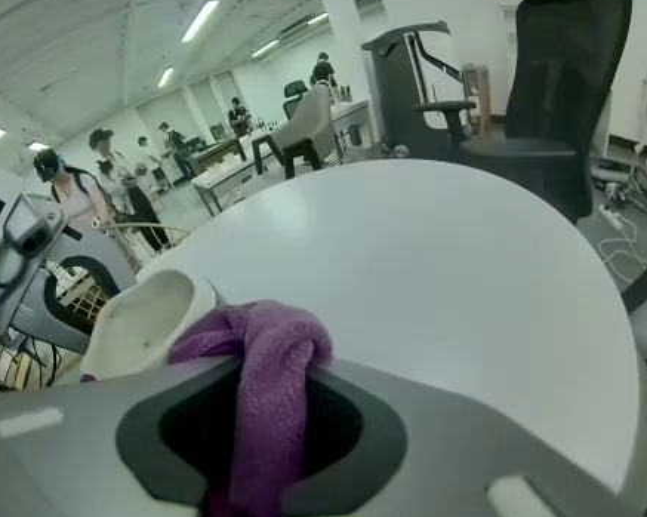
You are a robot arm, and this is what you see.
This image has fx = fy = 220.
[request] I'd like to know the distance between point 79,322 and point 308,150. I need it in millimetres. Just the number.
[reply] 894
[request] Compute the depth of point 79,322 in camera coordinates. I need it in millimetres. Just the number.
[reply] 106
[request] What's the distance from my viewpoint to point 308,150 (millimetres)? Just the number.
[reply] 844
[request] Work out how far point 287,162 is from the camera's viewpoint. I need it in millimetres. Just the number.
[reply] 833
